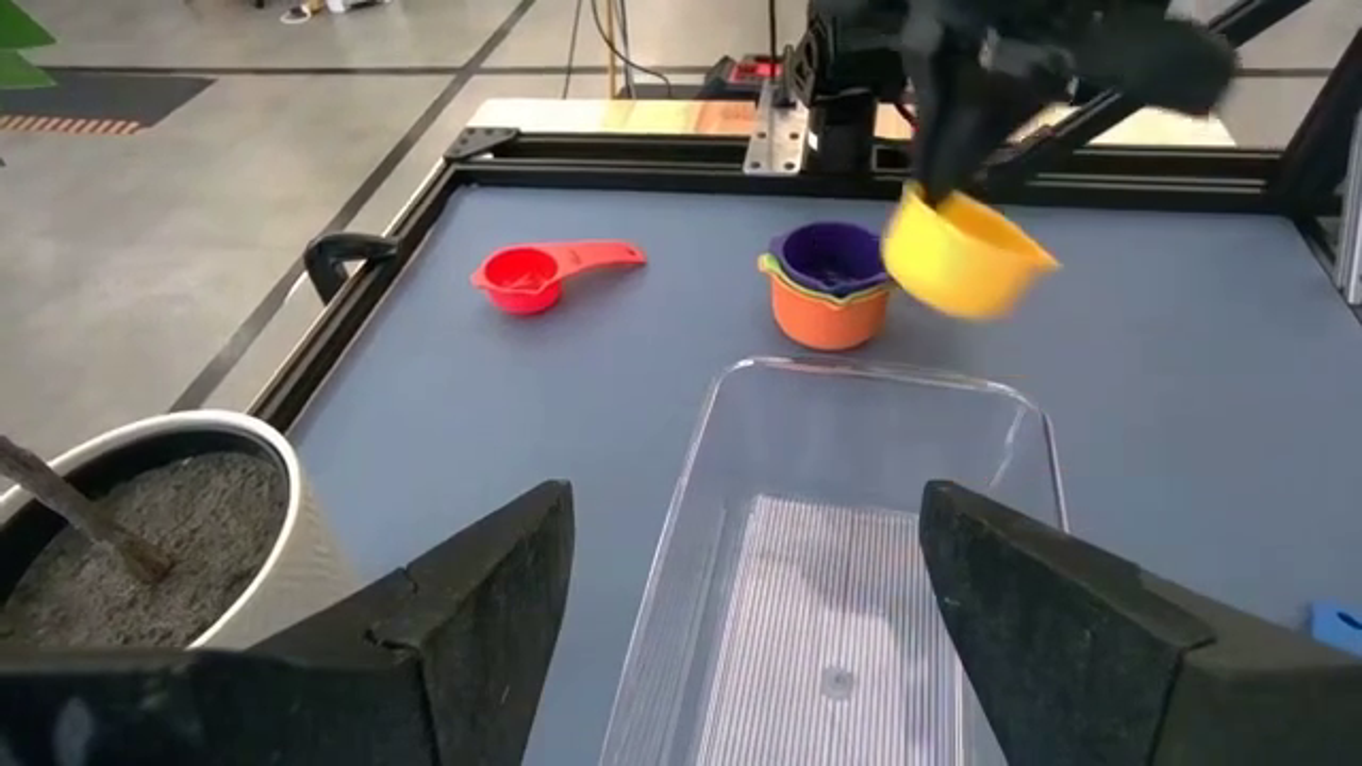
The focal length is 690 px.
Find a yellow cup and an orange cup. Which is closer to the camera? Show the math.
Yellow cup: pixel (967, 262), depth ≈ 29.5 cm
Orange cup: pixel (831, 322), depth ≈ 45.0 cm
Comparison: 29.5 < 45.0
Closer: yellow cup
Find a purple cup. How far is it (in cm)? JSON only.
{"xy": [831, 258], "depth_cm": 47.1}
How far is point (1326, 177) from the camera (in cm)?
51.2
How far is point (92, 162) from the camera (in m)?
2.58
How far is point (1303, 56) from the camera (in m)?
2.42
